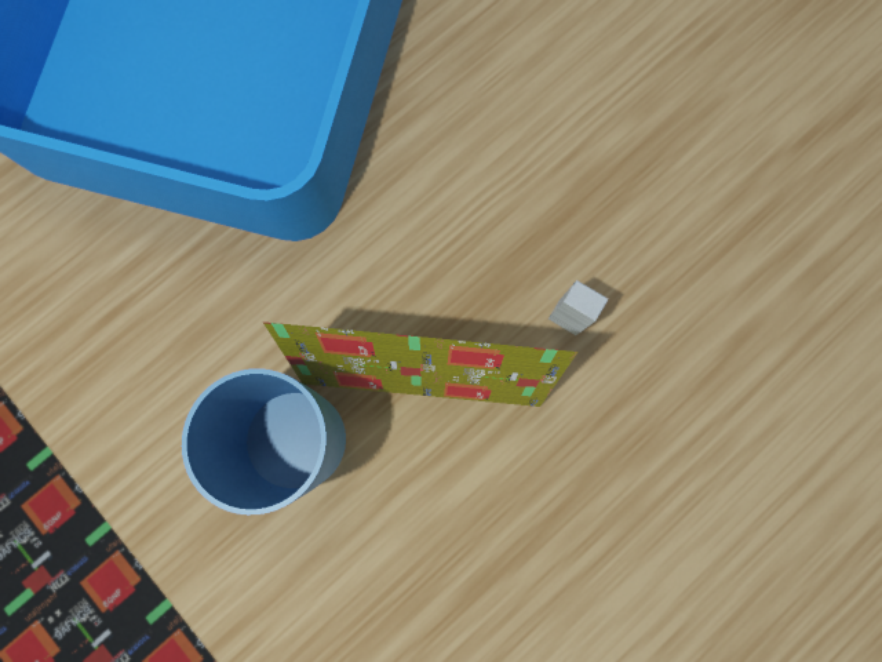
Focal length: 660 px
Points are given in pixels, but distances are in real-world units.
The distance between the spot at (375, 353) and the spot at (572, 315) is 12.0 centimeters.
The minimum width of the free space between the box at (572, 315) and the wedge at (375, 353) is 3.2 centimeters.
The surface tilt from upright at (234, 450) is 3 deg.
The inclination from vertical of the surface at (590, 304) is 90 deg.
